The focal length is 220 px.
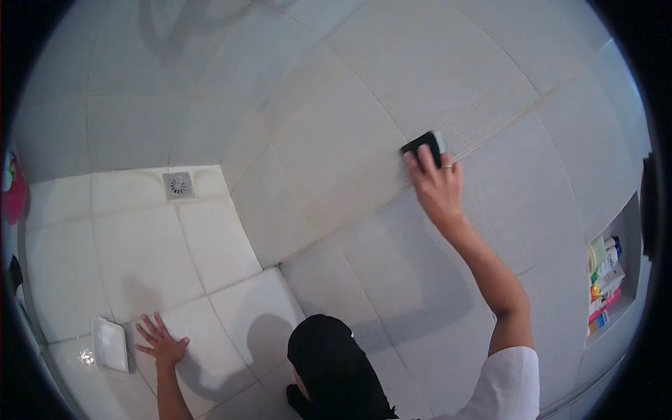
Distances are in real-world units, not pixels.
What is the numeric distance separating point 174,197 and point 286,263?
0.451m

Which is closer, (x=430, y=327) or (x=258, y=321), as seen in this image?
(x=430, y=327)

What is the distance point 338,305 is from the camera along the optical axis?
619 mm

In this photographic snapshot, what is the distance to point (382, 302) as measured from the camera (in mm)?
534

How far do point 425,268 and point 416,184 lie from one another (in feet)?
0.739

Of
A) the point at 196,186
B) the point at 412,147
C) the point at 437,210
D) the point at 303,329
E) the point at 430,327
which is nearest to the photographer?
the point at 437,210

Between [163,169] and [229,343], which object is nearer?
[229,343]

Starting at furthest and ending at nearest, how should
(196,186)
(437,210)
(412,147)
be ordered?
(196,186) > (412,147) > (437,210)

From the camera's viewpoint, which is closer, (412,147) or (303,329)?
(412,147)

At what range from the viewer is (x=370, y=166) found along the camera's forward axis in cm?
43.7

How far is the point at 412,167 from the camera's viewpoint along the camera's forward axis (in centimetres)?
35.9

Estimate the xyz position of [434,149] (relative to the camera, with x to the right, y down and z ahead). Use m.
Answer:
(0.182, -0.100, 0.333)

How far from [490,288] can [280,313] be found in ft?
2.040

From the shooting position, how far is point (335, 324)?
428 millimetres

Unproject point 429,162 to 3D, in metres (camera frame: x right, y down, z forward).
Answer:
(0.163, -0.073, 0.320)

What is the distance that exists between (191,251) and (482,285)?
72.0 cm

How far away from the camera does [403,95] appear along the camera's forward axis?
0.369 meters

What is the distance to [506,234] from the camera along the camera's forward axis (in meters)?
0.344

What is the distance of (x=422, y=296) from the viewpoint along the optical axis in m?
0.466

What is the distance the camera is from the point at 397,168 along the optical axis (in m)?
0.402

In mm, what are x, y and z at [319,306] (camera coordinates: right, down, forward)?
(-36, 331, 657)

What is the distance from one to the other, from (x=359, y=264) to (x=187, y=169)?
26.31 inches

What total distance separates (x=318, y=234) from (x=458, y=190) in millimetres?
364
